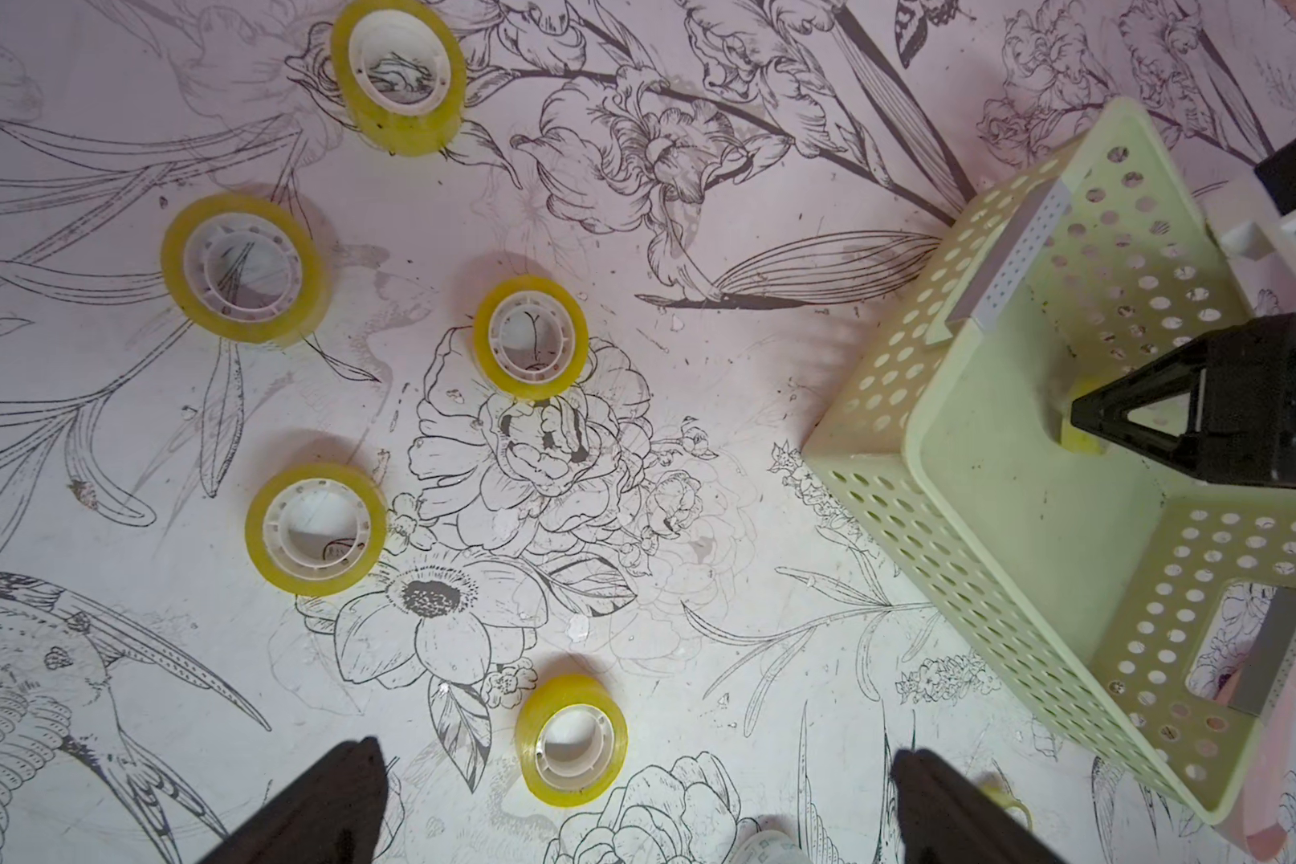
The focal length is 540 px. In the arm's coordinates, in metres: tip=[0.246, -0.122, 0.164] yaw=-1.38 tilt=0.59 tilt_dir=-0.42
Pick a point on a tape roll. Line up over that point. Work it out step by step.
Tape roll: pixel (569, 731)
Where the gripper would land: (519, 593)
Offset right in the image: about 0.023 m
Offset up in the image: about -0.061 m
Image right, in the arm's axes = (cos(yaw), sin(yaw)) = (cos(-1.38), sin(-1.38)) = (0.190, -0.982)
Image up, in the arm's axes = (-sin(yaw), cos(yaw)) = (0.982, 0.190)
Move = offset right * image right + offset up * image up = 0.023 * (0.190, -0.982) + (-0.061) * (0.982, 0.190) = (-0.056, -0.034) m
Goal = tip + move = (0.246, -0.122) + (-0.056, -0.034) = (0.190, -0.156) m
Distance to move = sqrt((-0.056)^2 + (-0.034)^2) = 0.066 m
Lined up already (within 0.02 m)? 0.066 >= 0.02, so no
